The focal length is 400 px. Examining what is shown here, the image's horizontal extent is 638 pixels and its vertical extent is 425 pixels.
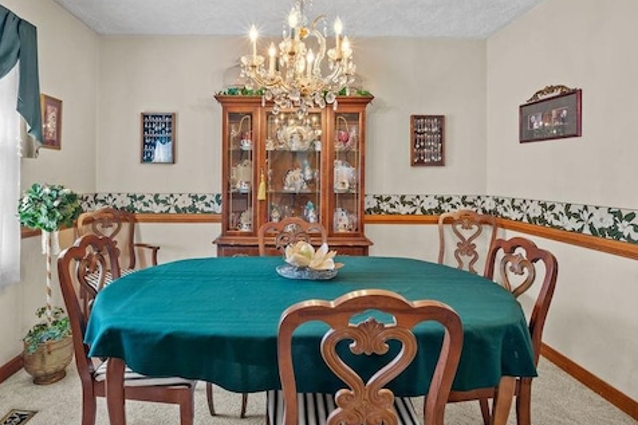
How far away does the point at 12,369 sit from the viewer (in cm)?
259

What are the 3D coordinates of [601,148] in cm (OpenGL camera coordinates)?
(176, 41, -262)

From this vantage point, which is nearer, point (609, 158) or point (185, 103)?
point (609, 158)

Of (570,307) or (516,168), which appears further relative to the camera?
(516,168)

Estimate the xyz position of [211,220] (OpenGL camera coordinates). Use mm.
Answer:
(-1026, -70, -3716)

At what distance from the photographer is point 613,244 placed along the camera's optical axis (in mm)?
2553

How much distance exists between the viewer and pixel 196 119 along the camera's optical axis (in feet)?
11.9

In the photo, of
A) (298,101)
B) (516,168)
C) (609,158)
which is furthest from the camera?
(516,168)

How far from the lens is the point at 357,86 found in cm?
365

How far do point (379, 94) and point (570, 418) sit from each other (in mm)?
2733

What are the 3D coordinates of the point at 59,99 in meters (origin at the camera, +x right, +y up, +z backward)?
(-2.06, 0.89, -2.97)

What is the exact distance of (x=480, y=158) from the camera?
3869 mm

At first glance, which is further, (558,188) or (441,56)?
(441,56)

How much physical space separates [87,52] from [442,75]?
326cm

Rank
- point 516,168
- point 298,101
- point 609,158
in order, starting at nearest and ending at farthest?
point 298,101
point 609,158
point 516,168

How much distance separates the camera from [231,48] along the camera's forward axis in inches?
141

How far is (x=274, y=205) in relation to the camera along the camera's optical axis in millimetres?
3556

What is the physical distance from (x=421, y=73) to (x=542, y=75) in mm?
1010

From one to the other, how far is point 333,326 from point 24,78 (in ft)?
8.61

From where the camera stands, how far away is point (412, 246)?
3.88 m

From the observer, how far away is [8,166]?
2.41 m

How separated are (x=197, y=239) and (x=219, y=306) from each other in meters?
2.26

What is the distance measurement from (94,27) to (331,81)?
8.65 ft
